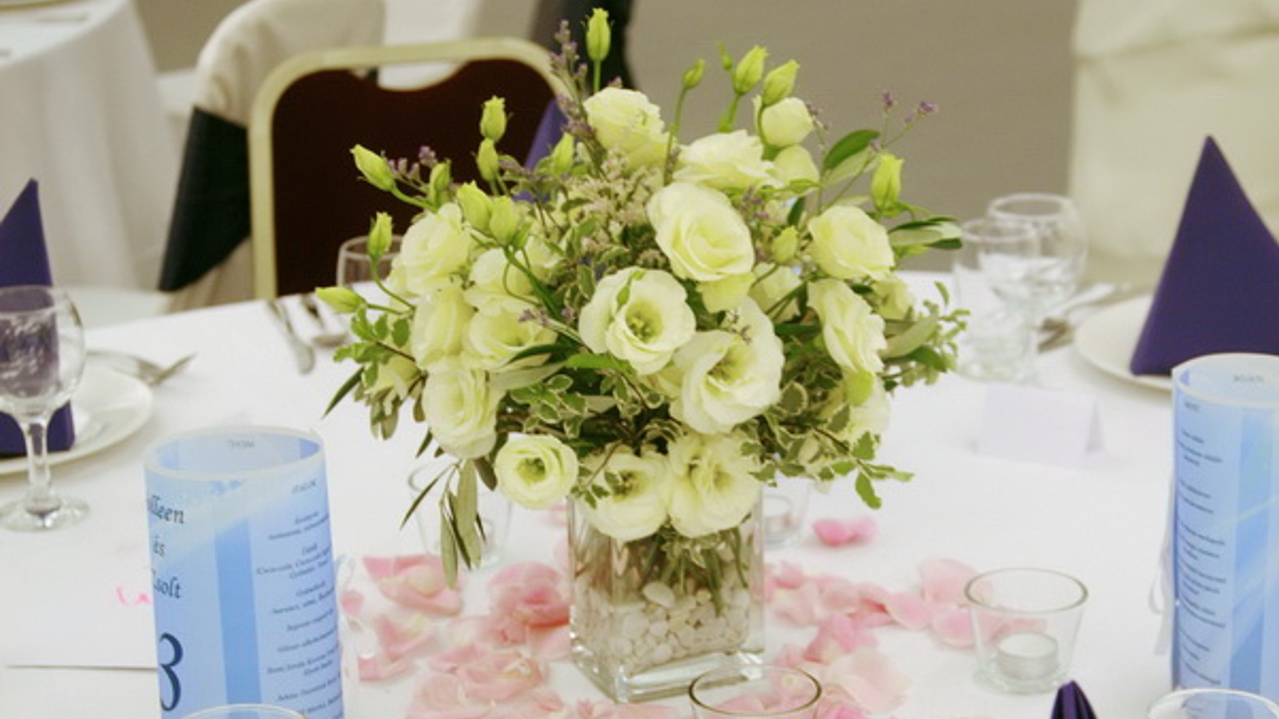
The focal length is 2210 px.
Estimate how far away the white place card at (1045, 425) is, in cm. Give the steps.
Edge pixels: (977, 422), (1101, 437)
True size ≈ 11.3 cm
Size in pixels = √((1101 - 977)² + (437 - 422)²) = 125 px
Distance from the camera = focal length · true size / size in pixels = 2210 · 11.3 / 125 = 199.8 cm
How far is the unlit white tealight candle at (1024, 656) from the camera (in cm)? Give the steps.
Edge pixels: (996, 661), (1059, 661)
True size ≈ 4.5 cm
Size in pixels = 1059 - 996 = 63 px
Distance from the camera = focal length · true size / size in pixels = 2210 · 4.5 / 63 = 157.9 cm
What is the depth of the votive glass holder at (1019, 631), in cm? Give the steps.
Edge pixels: (1026, 567), (1026, 695)
True size ≈ 9.1 cm
Size in pixels = 695 - 567 = 128 px
Distance from the camera = focal length · true size / size in pixels = 2210 · 9.1 / 128 = 157.1 cm
